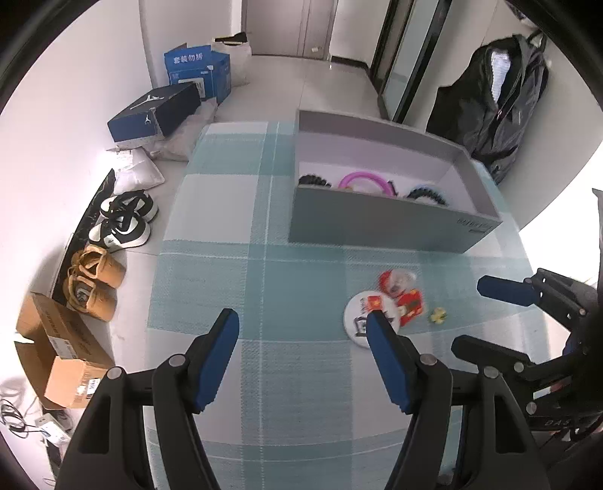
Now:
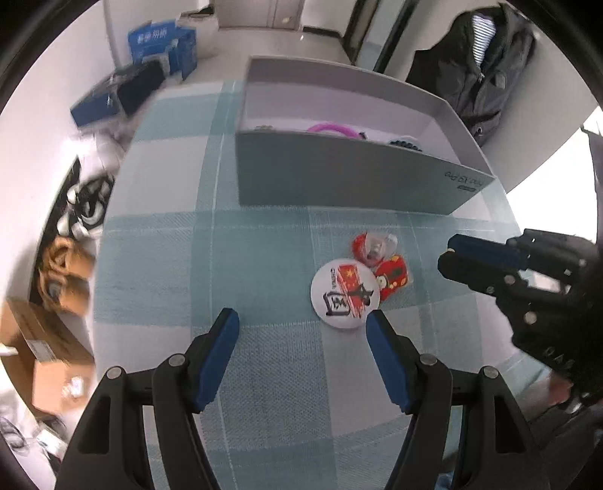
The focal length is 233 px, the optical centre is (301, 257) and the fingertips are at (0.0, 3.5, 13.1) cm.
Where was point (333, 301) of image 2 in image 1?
[362, 325]
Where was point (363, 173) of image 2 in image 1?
[392, 222]
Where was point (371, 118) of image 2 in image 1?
[399, 166]
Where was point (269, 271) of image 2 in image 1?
[310, 298]
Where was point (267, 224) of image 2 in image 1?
[310, 259]
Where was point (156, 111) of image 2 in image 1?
[205, 145]
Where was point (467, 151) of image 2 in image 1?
[481, 197]
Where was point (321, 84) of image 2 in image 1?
[357, 136]
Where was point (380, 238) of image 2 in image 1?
[402, 275]
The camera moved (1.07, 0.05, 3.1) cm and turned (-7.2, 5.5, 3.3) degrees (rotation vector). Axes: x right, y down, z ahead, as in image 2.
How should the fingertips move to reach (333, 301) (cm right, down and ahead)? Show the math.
In image 1: (362, 325)
Lens distortion: too large to triangulate
Depth ≈ 12.9 cm
Right of the camera = (x - centre x) · depth / focal length = (333 - 301) · 12.9 / 233 = 1.8 cm
Down from the camera = (y - centre y) · depth / focal length = (301 - 257) · 12.9 / 233 = 2.4 cm
Offset = (right, down, depth) - fingertips = (1.8, 2.4, 12.9) - (0.0, 3.5, 13.1) = (1.8, -1.1, -0.2) cm
Is that point where the fingertips would close? yes
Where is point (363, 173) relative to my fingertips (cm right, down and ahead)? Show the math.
In image 1: (392, 222)
Lens distortion: too large to triangulate
Depth ≈ 12.2 cm
Right of the camera ≈ 3.5 cm
Down from the camera ≈ -4.7 cm
Offset = (right, down, depth) - fingertips = (3.5, -4.7, 12.2) - (0.0, 3.5, 13.1) = (3.5, -8.2, -0.9) cm
Is that point where the fingertips would close? no
